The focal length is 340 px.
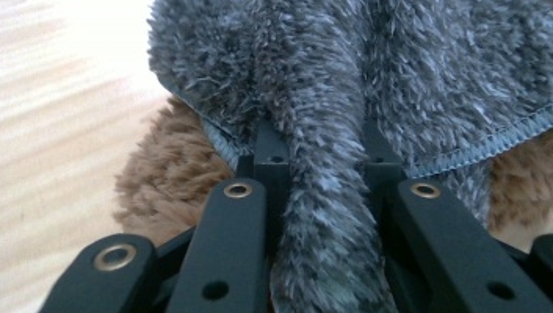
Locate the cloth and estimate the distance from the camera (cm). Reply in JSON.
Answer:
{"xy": [328, 216], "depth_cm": 7.7}

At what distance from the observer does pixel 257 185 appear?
79mm

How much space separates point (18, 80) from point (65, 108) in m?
0.05

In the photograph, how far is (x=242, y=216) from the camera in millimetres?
69

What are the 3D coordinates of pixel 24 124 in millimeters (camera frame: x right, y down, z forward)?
(-165, -21, 228)

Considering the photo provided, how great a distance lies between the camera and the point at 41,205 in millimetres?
200

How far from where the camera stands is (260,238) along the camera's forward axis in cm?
6.4

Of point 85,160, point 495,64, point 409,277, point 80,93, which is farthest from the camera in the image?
point 80,93

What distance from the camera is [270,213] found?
87 millimetres

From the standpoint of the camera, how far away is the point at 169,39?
0.12 metres

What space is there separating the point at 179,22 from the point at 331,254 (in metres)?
0.10

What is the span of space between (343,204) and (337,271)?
1.5 centimetres

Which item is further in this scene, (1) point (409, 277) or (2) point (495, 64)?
(2) point (495, 64)

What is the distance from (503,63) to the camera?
0.361 ft

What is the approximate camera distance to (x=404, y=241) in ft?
0.24

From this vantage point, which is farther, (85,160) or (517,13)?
(85,160)

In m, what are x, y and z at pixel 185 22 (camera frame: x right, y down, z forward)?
(-0.032, -0.047, 0.120)

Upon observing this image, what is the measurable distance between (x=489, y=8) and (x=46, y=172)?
24.3cm
